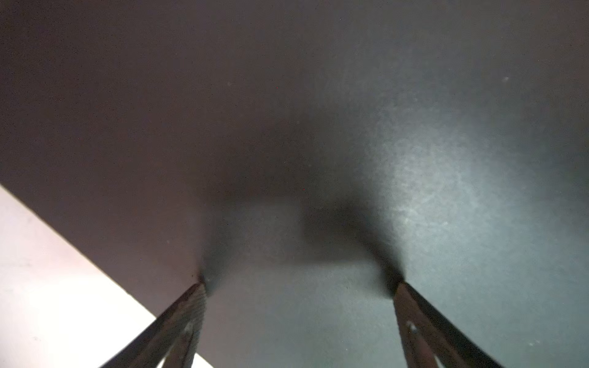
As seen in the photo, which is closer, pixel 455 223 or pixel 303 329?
pixel 455 223

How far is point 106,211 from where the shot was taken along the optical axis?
8.0cm

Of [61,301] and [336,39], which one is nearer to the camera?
[336,39]

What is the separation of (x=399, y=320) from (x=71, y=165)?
14.0 centimetres

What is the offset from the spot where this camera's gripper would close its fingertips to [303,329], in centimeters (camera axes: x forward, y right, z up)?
(1.5, 0.5, -2.2)

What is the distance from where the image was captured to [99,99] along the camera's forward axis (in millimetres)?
63

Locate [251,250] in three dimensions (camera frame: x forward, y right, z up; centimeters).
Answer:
(8.7, -1.9, -2.7)

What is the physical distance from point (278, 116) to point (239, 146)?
0.016 meters

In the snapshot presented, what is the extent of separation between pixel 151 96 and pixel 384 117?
0.234 ft

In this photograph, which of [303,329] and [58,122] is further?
[303,329]

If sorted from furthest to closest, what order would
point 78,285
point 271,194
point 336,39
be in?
point 78,285
point 271,194
point 336,39

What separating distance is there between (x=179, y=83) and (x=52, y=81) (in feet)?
0.123

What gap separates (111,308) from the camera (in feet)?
0.344

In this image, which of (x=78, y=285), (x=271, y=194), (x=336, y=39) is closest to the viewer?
(x=336, y=39)

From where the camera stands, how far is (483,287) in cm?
9.4

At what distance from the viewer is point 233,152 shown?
0.069m

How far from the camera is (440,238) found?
8.3 centimetres

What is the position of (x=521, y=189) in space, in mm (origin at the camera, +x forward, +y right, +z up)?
(72, 80, -3)

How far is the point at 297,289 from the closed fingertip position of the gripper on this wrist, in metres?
0.004

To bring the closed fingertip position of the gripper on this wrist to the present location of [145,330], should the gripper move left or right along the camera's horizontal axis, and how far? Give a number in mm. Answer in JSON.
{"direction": "left", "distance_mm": 48}

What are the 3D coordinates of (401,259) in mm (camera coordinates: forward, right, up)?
(88, 45, -31)

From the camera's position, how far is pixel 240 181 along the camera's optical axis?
74 mm

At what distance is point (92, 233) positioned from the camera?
0.276ft

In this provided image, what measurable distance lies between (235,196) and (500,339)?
154 millimetres

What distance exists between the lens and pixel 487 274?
9.0 cm

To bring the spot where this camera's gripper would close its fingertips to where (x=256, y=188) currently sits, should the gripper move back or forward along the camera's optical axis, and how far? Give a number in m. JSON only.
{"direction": "back", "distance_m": 0.019}

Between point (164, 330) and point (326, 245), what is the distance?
6.2cm
